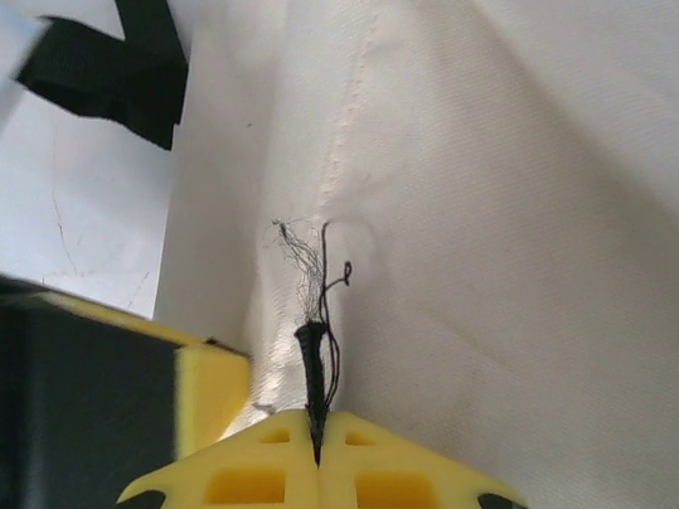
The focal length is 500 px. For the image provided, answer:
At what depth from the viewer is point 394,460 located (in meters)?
0.072

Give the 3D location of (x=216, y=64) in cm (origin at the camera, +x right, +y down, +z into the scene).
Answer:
(-4.8, -7.3, 18.9)

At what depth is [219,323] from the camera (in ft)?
0.597

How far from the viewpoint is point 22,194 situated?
0.911 feet

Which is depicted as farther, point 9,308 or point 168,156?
point 168,156

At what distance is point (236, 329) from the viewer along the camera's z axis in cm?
17.2

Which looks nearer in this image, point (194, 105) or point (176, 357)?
point (176, 357)

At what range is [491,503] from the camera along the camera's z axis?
62mm

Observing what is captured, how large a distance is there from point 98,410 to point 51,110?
0.225 m

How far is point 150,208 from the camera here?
9.80 inches

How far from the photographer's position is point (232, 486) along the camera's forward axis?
0.071 m

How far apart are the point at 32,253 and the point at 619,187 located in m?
0.291

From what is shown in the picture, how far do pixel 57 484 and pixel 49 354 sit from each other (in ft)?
0.095

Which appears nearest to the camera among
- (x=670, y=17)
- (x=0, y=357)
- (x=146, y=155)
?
(x=0, y=357)

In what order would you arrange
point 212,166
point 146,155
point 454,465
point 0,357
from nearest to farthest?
1. point 454,465
2. point 0,357
3. point 212,166
4. point 146,155

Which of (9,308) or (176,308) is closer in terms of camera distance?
(9,308)

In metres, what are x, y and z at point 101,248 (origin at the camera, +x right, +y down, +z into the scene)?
(-0.129, -0.003, 0.260)

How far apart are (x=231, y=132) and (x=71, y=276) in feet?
0.486

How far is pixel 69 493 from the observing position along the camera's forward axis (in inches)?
4.16

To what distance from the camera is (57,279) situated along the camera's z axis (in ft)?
0.887

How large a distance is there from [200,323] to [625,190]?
15.2 centimetres

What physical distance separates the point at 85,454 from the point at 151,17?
0.214m

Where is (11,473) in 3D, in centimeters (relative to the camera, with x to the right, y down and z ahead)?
(-7.2, 4.8, 10.4)
